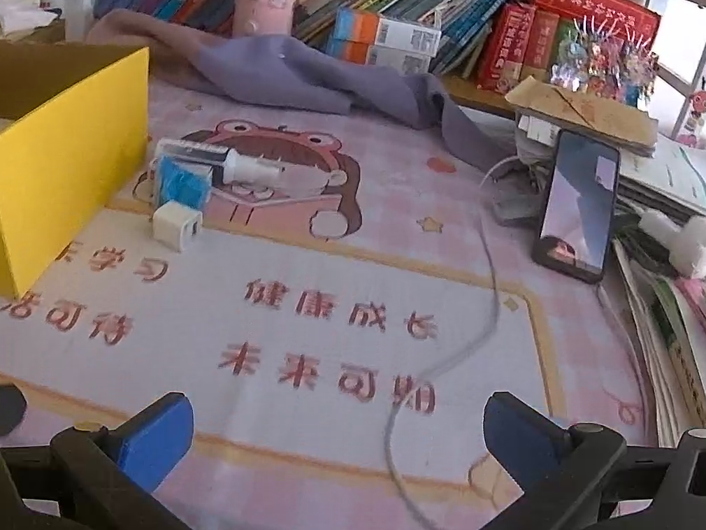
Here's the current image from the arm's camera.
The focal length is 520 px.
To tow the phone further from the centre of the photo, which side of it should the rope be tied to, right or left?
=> right
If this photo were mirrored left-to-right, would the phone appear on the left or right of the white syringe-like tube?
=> left
